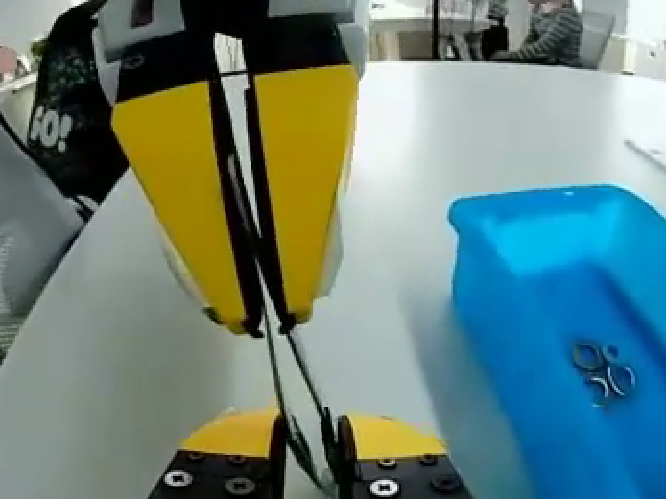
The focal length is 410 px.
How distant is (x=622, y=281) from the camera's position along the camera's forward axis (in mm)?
193

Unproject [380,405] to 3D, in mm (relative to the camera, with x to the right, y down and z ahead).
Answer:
(20, 64, 158)

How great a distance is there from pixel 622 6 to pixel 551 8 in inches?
102.95

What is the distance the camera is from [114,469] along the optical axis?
130 millimetres

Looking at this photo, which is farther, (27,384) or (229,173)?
(27,384)

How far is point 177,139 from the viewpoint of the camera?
0.067 meters

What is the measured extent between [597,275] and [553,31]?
205.6 cm

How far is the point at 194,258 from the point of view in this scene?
0.061m

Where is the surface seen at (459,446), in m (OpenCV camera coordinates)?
(0.049, 0.076, 0.139)

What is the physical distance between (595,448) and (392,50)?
3170 mm

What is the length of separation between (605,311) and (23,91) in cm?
354.6

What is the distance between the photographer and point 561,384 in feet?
0.349

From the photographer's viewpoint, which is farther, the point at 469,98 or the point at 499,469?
the point at 469,98

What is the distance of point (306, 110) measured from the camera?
2.79 inches

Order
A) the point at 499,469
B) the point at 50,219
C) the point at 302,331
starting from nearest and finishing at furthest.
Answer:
the point at 499,469, the point at 302,331, the point at 50,219

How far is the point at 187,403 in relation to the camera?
0.160m

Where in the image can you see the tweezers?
(313,388)

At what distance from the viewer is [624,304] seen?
0.185 metres
